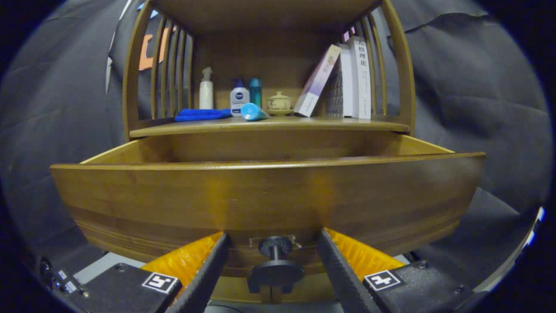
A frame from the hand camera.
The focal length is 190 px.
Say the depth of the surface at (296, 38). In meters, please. About 0.548 m
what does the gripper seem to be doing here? it looks like it's opening or closing a drawer by its knob.
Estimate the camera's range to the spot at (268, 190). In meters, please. About 0.131 m
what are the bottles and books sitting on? a wooden shelf
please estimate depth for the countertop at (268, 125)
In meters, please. About 0.287 m
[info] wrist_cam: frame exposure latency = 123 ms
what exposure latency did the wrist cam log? the log shows an exposure latency of 123 ms.
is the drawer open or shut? pulled open
